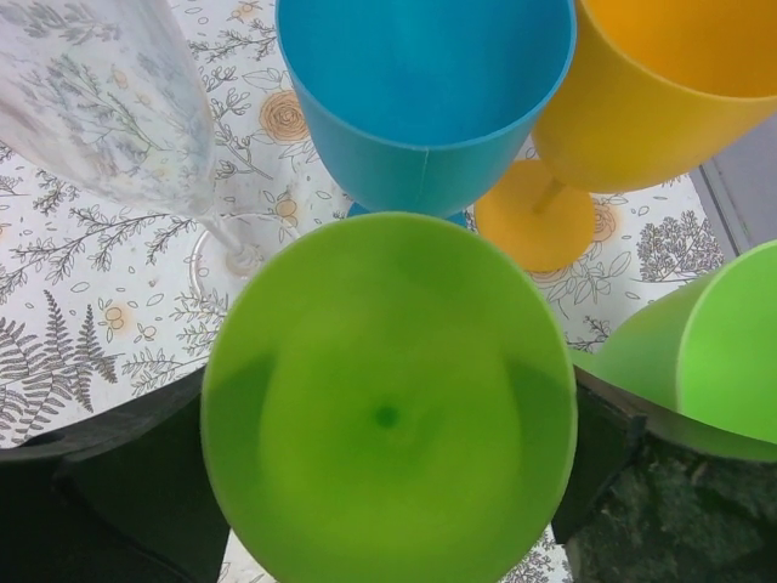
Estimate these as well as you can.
**sideways offset the flowery table cloth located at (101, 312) vs gripper
Answer in centimetres. A rough figure will do.**
Left by 17 centimeters.

**Moving forward 7 centimeters along where it's aimed, does the hand stay short of the blue cup?**
Yep.

**How much farther forward along the gripper's axis is the flowery table cloth than the fingertips (centimetres)? A rough figure will do.**
9 centimeters.

**Should you shift left or right to be lined up with the blue cup?**
Right.

